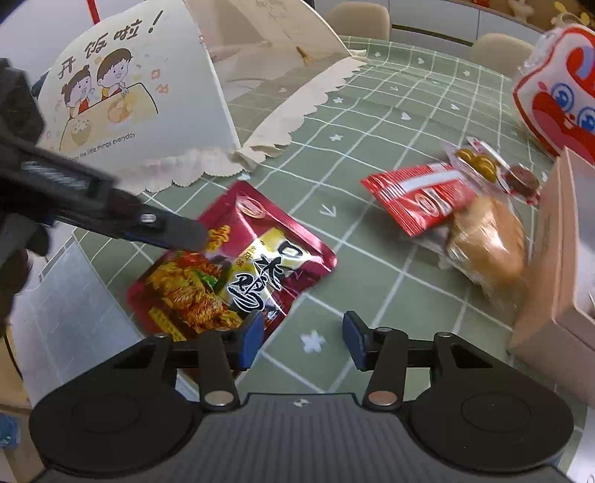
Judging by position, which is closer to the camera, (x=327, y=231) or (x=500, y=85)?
(x=327, y=231)

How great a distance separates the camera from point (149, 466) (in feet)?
0.105

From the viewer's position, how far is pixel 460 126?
29.4cm

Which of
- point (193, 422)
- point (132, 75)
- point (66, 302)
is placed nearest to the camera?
point (193, 422)

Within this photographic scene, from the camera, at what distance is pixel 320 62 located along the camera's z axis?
44.8cm

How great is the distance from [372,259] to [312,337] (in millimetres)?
70

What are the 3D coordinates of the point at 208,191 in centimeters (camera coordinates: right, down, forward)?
(-9.1, -5.9, 25.6)

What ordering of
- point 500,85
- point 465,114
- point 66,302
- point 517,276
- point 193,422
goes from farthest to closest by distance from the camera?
point 500,85
point 465,114
point 66,302
point 517,276
point 193,422

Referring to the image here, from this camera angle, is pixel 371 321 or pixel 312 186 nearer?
pixel 371 321

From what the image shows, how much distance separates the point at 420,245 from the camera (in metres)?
0.196

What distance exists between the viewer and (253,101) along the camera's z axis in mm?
372

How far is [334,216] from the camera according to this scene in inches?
8.68

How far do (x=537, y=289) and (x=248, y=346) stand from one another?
0.185 m

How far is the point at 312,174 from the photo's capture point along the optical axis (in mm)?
254

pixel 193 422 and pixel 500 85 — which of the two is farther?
pixel 500 85

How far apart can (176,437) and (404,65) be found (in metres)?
0.629

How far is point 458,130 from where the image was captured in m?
0.288

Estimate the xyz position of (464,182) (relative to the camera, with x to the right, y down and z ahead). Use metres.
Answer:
(0.143, -0.061, 0.207)

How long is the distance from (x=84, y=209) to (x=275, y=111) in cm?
28.5

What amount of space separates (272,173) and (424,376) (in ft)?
0.715

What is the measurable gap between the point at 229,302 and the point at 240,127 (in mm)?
243

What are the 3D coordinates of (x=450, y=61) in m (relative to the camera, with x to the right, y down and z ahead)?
(0.308, -0.393, 0.408)

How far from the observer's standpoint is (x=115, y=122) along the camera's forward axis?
25.2 centimetres
